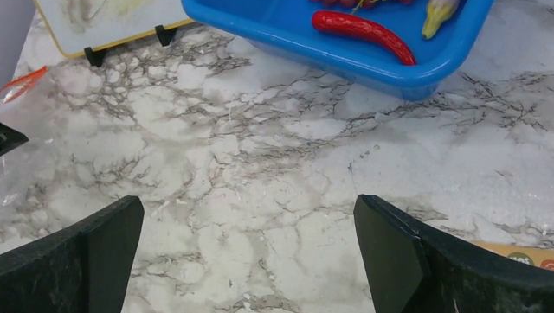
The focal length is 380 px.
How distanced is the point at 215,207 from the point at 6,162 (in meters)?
0.467

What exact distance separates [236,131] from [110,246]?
382 millimetres

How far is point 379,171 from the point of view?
40.7cm

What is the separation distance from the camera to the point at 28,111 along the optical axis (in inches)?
26.89

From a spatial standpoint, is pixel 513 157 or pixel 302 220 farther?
pixel 302 220

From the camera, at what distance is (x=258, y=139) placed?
1.559ft

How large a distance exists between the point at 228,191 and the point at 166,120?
6.15 inches

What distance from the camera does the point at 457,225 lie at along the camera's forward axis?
0.366 m

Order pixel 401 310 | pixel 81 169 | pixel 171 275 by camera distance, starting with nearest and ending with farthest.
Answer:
pixel 401 310
pixel 171 275
pixel 81 169

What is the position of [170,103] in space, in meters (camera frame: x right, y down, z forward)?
(-0.157, -0.079, 0.549)

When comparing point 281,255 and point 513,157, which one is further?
point 281,255

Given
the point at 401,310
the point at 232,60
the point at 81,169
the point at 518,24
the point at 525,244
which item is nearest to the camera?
the point at 401,310

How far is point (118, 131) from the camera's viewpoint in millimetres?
576

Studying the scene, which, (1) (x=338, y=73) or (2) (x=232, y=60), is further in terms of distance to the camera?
(2) (x=232, y=60)

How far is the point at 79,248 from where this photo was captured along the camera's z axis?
9.5cm

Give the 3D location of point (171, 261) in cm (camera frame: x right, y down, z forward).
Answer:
(-13.6, 13.6, 48.0)

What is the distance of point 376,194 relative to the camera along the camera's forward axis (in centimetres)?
40.2

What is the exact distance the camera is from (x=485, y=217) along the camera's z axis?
0.359 meters

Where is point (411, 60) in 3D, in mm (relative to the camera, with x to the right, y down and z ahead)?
(145, -103, 407)

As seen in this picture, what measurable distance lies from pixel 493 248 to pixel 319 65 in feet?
0.876

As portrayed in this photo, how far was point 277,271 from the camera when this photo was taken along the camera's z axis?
423 mm

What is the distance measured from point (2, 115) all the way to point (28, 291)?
0.815 m

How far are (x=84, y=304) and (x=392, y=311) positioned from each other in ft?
0.281
